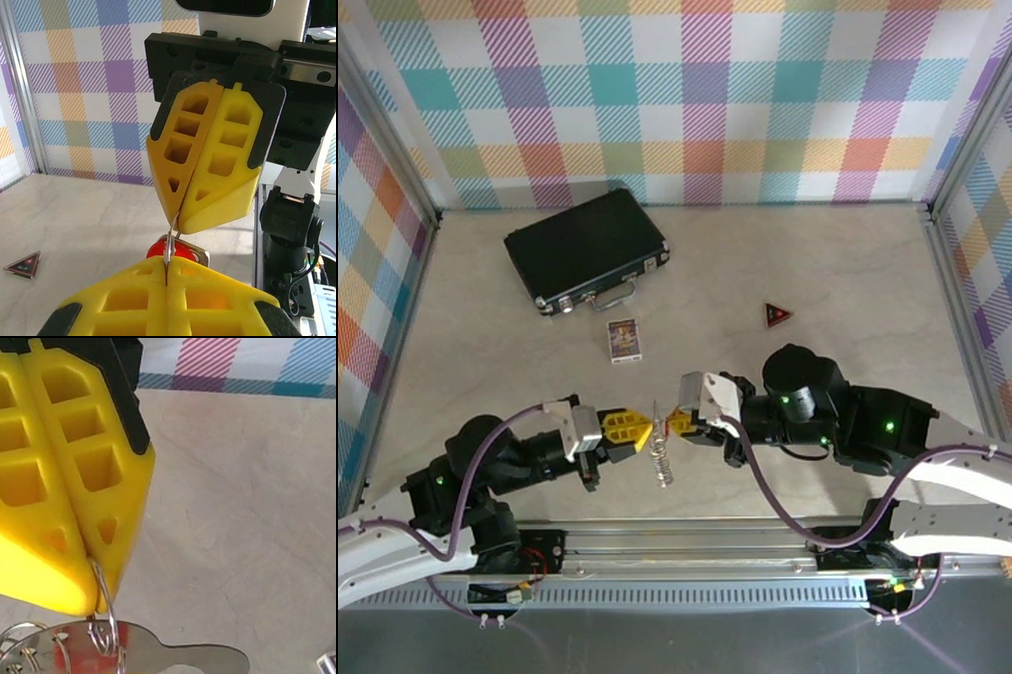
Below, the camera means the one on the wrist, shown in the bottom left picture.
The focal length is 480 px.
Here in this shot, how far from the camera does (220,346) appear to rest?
738mm

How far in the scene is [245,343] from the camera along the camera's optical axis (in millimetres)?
744

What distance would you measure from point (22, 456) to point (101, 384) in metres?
0.03

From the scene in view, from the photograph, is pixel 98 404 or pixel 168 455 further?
pixel 168 455

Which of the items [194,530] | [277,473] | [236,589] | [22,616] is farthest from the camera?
[277,473]

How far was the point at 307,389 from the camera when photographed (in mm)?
842

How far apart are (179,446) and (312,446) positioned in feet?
0.64

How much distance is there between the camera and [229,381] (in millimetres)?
793

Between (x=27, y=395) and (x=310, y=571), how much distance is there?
1.551 ft

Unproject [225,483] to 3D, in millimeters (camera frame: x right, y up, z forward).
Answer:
(69, 27, 599)

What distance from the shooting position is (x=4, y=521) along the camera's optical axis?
0.321 feet

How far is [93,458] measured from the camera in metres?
0.11

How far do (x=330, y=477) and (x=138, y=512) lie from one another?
0.58 meters

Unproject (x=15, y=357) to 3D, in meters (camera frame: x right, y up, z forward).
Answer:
(-0.038, 0.037, 0.117)

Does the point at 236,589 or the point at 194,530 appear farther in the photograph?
the point at 194,530

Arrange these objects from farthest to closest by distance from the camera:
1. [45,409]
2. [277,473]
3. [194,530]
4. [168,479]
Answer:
[277,473], [168,479], [194,530], [45,409]

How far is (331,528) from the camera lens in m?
0.59

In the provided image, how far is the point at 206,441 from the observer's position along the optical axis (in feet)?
2.12

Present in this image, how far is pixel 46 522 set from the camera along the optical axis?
0.10 metres

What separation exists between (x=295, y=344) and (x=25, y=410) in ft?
2.40

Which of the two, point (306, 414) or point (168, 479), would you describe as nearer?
point (168, 479)

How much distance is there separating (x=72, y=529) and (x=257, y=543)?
0.46 m

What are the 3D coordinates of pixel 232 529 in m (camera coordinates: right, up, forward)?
(0.071, -0.027, 0.548)
